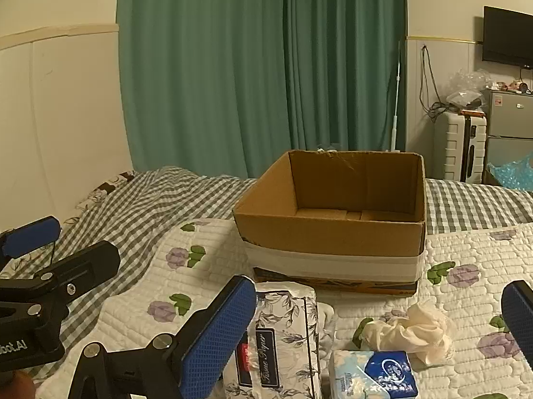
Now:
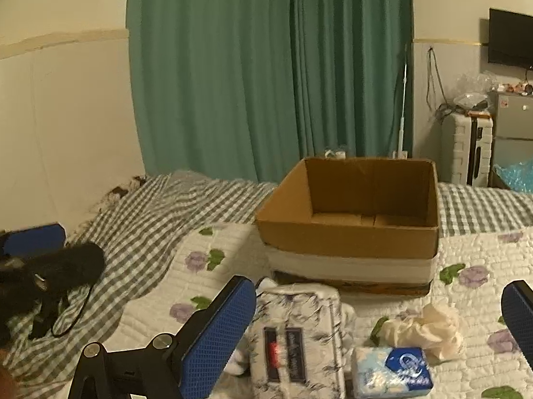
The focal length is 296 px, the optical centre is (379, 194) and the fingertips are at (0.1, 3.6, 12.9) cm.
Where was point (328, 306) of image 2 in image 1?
[302, 306]
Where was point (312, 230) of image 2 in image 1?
[295, 225]
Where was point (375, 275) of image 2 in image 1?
[359, 273]
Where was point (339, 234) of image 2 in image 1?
[323, 229]
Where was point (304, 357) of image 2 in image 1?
[277, 360]
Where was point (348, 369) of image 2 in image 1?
[326, 374]
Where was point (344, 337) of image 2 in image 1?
[323, 339]
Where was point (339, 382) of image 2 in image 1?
[314, 387]
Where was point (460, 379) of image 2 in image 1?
[447, 386]
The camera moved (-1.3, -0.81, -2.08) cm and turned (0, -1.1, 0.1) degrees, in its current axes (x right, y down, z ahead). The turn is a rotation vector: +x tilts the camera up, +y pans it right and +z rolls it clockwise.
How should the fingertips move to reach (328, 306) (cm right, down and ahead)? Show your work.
In image 1: (302, 306)
Lens distortion: too large to triangulate
Depth: about 24.2 cm
Right of the camera: about -4.4 cm
Down from the camera: about 9.8 cm
From the fingertips = (right, down, depth) - fingertips = (-4.4, 9.8, 24.2) - (0.1, 3.6, 12.9) = (-4.5, 6.2, 11.3) cm
Between the fingers? no
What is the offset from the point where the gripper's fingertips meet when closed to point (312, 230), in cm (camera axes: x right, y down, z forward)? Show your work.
In image 1: (295, 225)
Lens distortion: too large to triangulate
Depth: about 32.9 cm
Right of the camera: about -7.6 cm
Down from the camera: about 4.1 cm
From the fingertips = (right, down, depth) - fingertips = (-7.6, 4.1, 32.9) - (0.1, 3.6, 12.9) = (-7.7, 0.5, 20.0) cm
Between the fingers? no
